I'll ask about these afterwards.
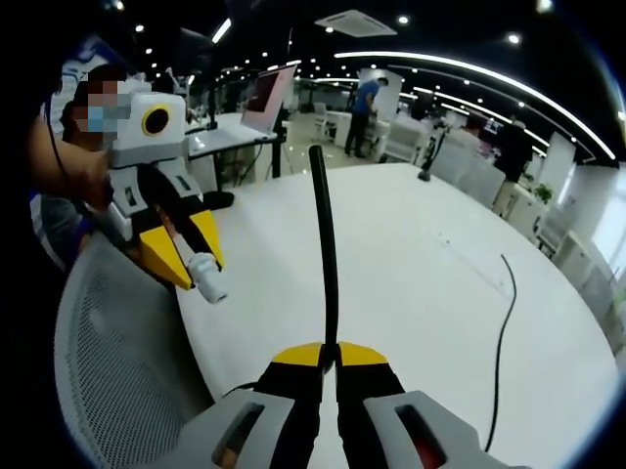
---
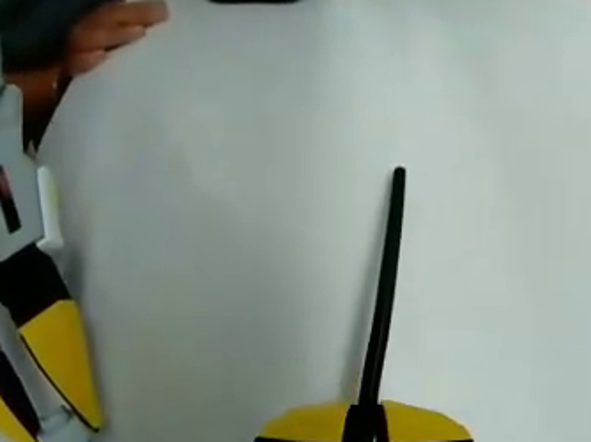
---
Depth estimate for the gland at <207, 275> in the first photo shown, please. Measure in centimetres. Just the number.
11.4
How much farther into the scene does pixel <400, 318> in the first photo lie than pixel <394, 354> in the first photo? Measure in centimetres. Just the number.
5.0
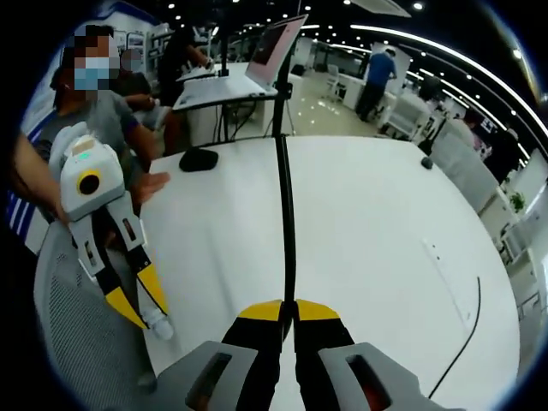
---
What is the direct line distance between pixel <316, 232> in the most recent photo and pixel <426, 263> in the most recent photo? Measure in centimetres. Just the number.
27.0
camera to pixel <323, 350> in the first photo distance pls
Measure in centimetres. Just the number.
9.1
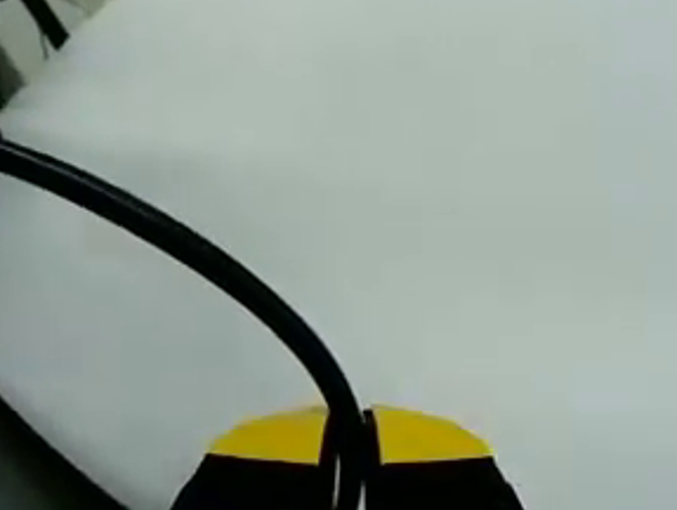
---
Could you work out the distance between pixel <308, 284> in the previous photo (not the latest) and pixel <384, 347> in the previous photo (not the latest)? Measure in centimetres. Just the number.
16.9
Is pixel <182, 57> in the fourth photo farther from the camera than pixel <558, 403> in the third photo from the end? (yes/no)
Yes.
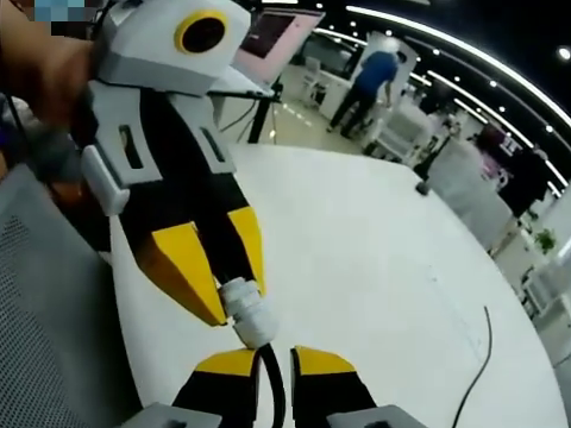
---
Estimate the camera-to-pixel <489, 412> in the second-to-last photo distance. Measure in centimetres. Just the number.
17.9
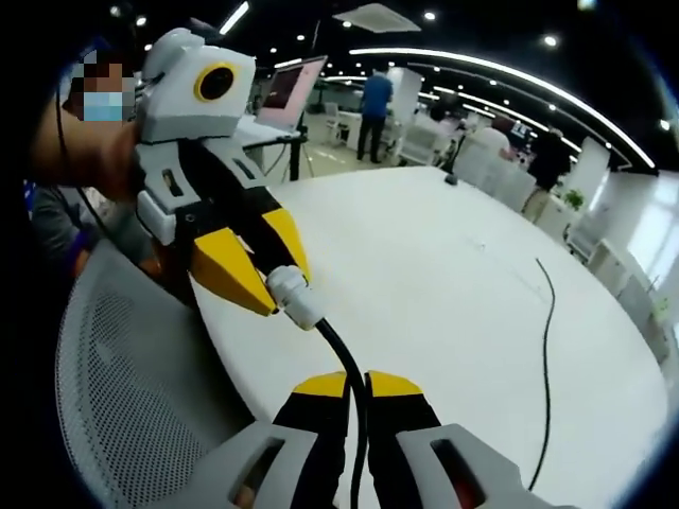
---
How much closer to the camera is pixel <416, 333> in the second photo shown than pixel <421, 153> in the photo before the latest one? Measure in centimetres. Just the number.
222.1
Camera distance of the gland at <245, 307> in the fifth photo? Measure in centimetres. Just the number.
10.0
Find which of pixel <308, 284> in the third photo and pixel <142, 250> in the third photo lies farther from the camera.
pixel <308, 284> in the third photo
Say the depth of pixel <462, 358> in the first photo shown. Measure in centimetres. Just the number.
23.7
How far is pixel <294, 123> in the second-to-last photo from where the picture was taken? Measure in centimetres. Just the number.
320.3
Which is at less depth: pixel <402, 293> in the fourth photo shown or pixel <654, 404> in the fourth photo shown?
pixel <654, 404> in the fourth photo shown
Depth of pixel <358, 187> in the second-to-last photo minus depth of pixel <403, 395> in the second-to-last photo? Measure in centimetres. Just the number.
42.7
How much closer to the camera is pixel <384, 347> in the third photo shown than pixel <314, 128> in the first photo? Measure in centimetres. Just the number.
408.1
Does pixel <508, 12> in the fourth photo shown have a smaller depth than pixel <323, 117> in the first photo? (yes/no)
Yes.
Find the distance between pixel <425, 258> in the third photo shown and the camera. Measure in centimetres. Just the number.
30.2
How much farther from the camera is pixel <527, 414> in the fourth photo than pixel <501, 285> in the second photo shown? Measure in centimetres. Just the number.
2.8
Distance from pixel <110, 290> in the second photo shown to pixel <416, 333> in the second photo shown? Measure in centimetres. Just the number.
14.0
